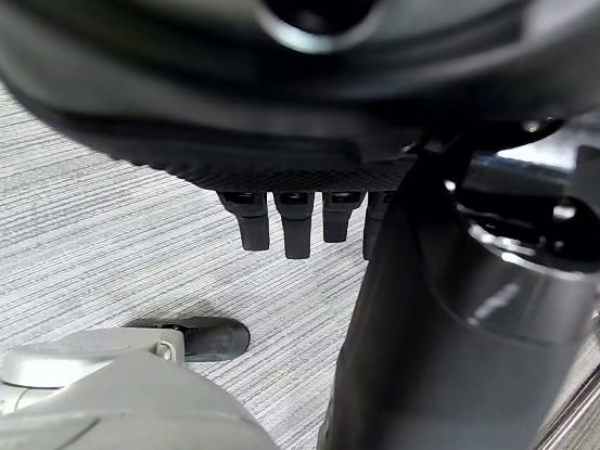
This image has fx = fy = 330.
Please tell me the depth of the spot at column 394, row 42 as seen from the camera.
44 millimeters
100 millimeters: is the spot at column 14, row 90 farther than that from the camera?
No
how far the spot at column 301, row 315 from the spot at column 14, row 90
628 millimeters
camera to the spot at column 301, row 315 distance pls
656 millimeters
